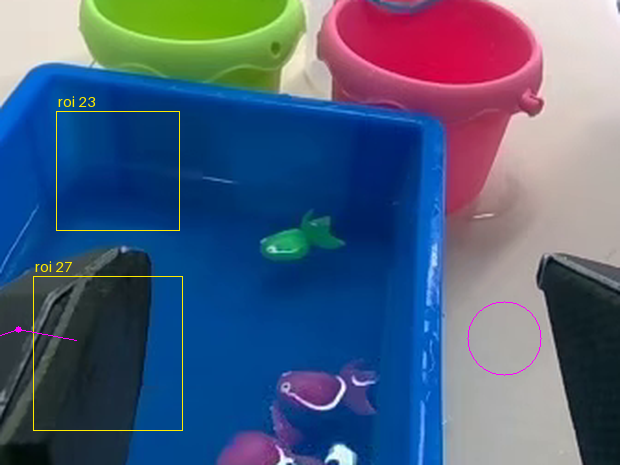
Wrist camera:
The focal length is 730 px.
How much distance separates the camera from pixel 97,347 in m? Roughly 0.072 m
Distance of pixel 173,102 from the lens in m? Roughly 0.331 m
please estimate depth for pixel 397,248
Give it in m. Roughly 0.319 m
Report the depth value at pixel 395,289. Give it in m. Roughly 0.299 m
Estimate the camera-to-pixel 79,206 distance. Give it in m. Roughly 0.357 m
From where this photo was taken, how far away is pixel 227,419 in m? Roughly 0.271 m
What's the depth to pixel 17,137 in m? Roughly 0.309 m
